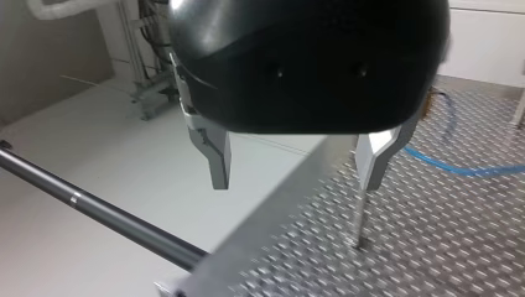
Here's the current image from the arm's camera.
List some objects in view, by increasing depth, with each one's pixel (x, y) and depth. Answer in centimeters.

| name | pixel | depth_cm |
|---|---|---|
| thin metal rod | [362, 198] | 38.7 |
| black metal pole | [171, 248] | 46.9 |
| metal equipment stand | [146, 88] | 211.0 |

